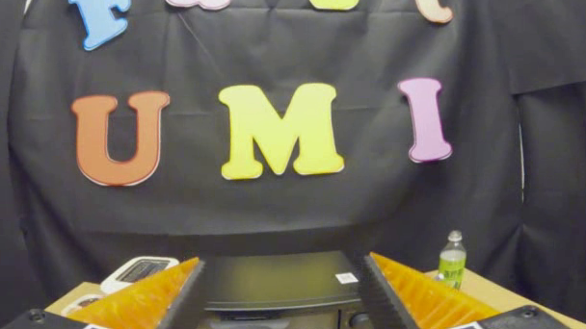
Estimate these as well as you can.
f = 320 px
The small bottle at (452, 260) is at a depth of 23.1 inches.
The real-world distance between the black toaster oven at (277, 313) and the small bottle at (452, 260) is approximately 16.2 inches.
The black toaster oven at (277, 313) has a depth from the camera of 15.2 inches.
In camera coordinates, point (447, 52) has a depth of 40.2 inches.
